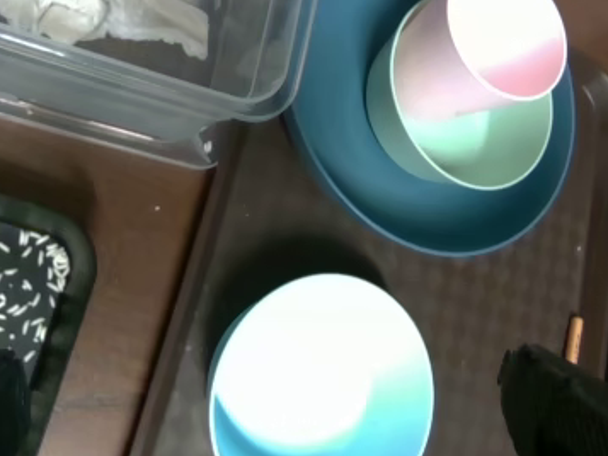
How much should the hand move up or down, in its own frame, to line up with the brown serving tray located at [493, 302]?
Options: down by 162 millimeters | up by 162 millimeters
down by 162 millimeters
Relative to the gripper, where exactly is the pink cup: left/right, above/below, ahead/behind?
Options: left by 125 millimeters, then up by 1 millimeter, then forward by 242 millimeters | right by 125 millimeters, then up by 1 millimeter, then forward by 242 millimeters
right by 125 millimeters, then up by 1 millimeter, then forward by 242 millimeters
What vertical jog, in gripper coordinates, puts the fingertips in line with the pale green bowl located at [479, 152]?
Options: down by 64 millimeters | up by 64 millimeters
down by 64 millimeters
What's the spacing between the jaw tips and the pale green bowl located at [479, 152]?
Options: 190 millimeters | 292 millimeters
292 millimeters
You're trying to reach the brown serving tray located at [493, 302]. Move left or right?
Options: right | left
right
